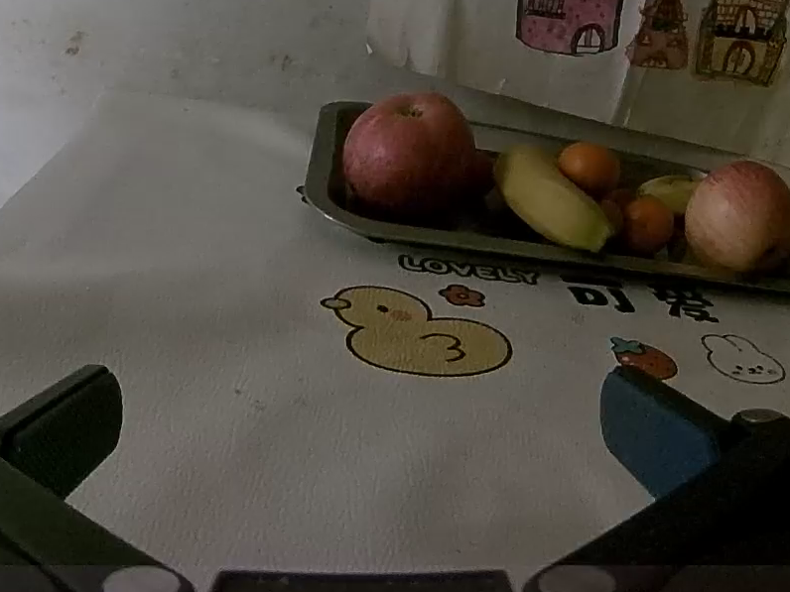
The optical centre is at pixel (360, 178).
> With axes x right, y down, z forward, give the vector in centimetres that goes from the camera to the banana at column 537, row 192.
(8.5, 0.0, 35.5)
